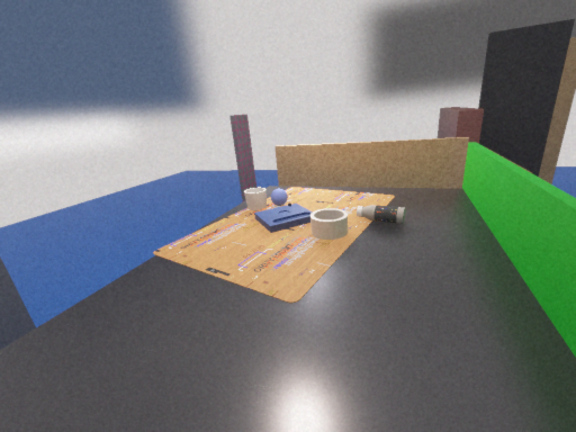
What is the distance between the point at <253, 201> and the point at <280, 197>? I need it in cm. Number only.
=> 9.1
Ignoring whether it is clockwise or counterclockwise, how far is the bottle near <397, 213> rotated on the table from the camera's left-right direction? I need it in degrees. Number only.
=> 30
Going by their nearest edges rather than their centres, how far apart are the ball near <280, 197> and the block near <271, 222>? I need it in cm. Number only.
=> 4.2
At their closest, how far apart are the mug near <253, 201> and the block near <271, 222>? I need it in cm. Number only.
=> 6.9
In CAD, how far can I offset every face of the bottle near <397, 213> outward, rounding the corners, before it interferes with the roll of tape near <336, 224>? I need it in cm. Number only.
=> 6.0
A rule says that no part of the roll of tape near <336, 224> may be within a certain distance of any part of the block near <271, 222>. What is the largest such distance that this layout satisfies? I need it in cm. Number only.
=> 3.9
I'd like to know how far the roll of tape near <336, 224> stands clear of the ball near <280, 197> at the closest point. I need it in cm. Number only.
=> 21.4
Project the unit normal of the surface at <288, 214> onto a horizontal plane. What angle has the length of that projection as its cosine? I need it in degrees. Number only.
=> 87
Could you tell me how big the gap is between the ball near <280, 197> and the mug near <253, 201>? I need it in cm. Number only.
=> 1.4
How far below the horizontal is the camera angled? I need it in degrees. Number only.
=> 20
